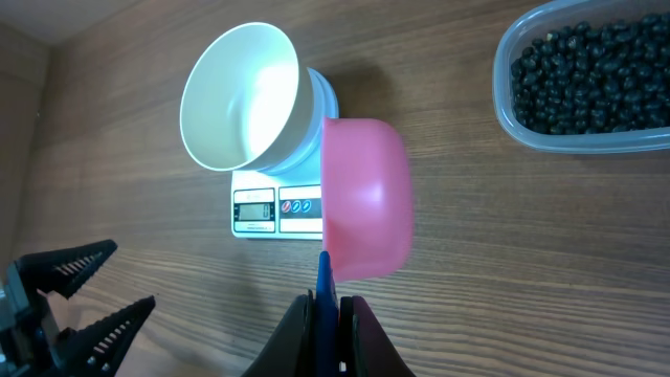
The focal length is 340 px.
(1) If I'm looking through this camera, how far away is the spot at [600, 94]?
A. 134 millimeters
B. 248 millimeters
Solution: B
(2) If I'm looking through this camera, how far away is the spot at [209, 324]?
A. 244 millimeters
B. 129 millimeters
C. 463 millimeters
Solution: C
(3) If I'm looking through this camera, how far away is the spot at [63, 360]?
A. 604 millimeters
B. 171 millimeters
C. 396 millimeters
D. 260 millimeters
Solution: D
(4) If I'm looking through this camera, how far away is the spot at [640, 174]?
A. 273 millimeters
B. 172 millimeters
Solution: A
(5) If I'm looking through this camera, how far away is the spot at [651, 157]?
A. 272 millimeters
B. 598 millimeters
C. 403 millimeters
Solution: A
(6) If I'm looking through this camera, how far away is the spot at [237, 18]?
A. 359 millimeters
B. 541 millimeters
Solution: B
